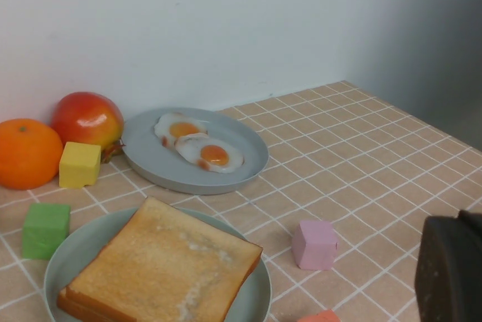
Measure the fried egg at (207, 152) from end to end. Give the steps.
Physical size ≈ 9.0 cm
Edges: (177, 140), (240, 166)
Size in pixels = √((240 - 177)² + (166 - 140)²) = 68 px
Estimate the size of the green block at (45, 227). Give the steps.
Physical size ≈ 5.0 cm
Edges: (43, 259), (47, 203)
Size in pixels = √((47 - 43)² + (259 - 203)²) = 56 px
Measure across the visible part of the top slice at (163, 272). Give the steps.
Physical size ≈ 11.5 cm
Edges: (105, 246), (231, 303)
Size in pixels = √((231 - 105)² + (303 - 246)²) = 138 px
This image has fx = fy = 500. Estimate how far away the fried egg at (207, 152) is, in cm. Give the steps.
Depth = focal length × physical size / size in pixels = 500 × 9.0 / 68 = 66.2 cm
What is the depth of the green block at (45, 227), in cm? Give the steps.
Depth = focal length × physical size / size in pixels = 500 × 5.0 / 56 = 44.6 cm
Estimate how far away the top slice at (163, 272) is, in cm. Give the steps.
Depth = focal length × physical size / size in pixels = 500 × 11.5 / 138 = 41.7 cm
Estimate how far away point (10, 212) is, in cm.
50.7
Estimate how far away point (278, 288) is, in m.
0.501
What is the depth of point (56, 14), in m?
0.528
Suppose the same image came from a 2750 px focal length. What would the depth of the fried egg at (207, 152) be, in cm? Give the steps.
Depth = focal length × physical size / size in pixels = 2750 × 9.0 / 68 = 364.0 cm
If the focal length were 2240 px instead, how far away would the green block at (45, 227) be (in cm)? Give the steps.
Depth = focal length × physical size / size in pixels = 2240 × 5.0 / 56 = 200.0 cm
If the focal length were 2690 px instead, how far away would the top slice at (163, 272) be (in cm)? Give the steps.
Depth = focal length × physical size / size in pixels = 2690 × 11.5 / 138 = 224.2 cm
